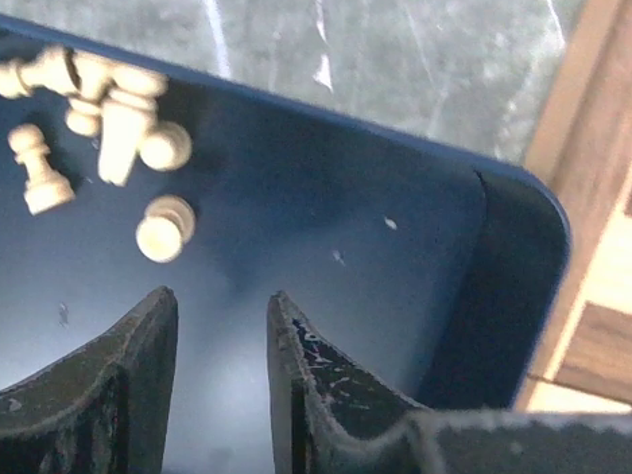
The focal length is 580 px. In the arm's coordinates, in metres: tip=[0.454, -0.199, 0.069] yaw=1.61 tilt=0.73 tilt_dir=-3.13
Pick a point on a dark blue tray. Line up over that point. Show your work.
Dark blue tray: pixel (407, 232)
Going straight down, the gripper lands at: (224, 252)
Error right in the picture ≈ 0.064 m
Error up in the picture ≈ 0.007 m
Picture right, in the arm's axes = (cos(yaw), sin(yaw)) = (cos(1.61), sin(1.61)) = (-0.039, 0.999)
Picture up, in the arm's axes = (-sin(yaw), cos(yaw)) = (-0.999, -0.039)
Move = error right × picture right + error up × picture up = 0.064 × (-0.039, 0.999) + 0.007 × (-0.999, -0.039) = (-0.009, 0.064) m
Goal = tip + move = (0.454, -0.199) + (-0.009, 0.064) = (0.445, -0.135) m
Length of the move = √((-0.009)² + 0.064²) = 0.065 m
Lined up to begin with (within 0.02 m)? 0.065 ≥ 0.02, so no
